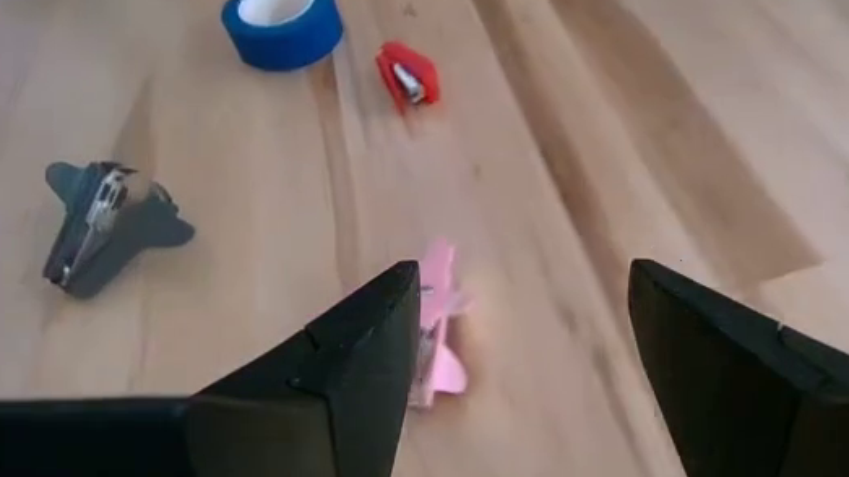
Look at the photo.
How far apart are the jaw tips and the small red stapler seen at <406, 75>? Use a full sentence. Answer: The distance separating the small red stapler seen at <406, 75> from the fingertips is 7.2 inches.
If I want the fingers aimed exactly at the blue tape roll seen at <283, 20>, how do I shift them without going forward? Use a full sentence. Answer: Along its own axes, the gripper should go toward the blue tape roll seen at <283, 20> by 4.8 inches left and 1.7 inches up.
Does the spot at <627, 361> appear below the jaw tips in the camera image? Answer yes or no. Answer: Yes.
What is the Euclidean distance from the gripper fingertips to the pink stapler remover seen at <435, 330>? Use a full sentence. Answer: Measured at the fingertips, my distance to the pink stapler remover seen at <435, 330> is 3.7 inches.
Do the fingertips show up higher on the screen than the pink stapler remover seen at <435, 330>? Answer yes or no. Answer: Yes.
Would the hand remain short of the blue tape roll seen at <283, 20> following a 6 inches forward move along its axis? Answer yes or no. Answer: Yes
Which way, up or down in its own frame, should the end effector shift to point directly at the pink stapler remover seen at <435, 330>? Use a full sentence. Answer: For pointing at the pink stapler remover seen at <435, 330>, the required vertical shift in the gripper frame is down.
